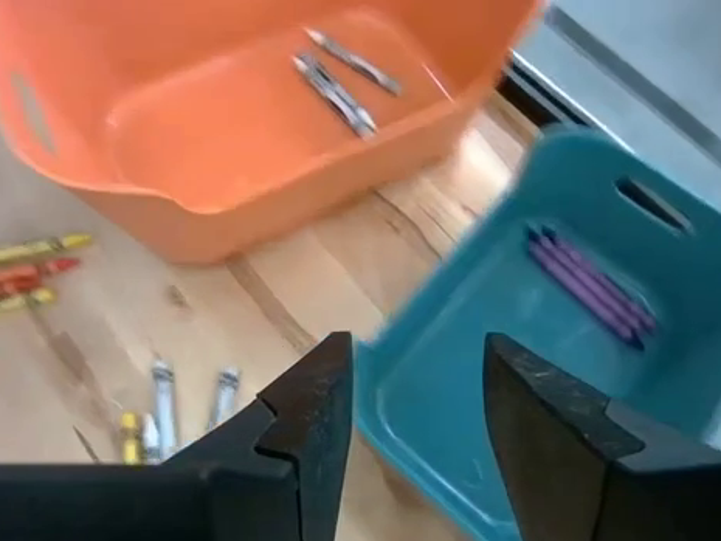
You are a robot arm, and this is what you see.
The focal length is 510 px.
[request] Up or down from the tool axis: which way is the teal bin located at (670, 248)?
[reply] down
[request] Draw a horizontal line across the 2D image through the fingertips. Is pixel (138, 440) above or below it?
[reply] below
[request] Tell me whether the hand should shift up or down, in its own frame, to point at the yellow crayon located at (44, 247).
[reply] down
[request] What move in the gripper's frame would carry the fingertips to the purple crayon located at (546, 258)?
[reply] 9.5 cm right, 4.6 cm down and 20.9 cm forward
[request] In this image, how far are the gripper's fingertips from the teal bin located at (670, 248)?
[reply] approximately 23.8 cm
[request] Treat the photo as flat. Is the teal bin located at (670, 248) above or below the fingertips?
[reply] above
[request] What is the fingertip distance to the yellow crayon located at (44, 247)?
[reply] approximately 30.0 cm
